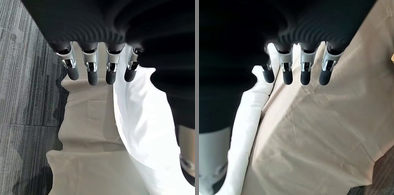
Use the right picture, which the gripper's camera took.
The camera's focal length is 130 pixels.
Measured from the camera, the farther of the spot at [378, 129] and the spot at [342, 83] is the spot at [378, 129].
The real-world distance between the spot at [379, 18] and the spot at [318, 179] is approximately 49.6 centimetres.
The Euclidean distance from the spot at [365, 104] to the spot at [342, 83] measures 10.4 centimetres.
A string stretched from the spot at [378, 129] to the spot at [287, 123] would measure 30.8 centimetres.
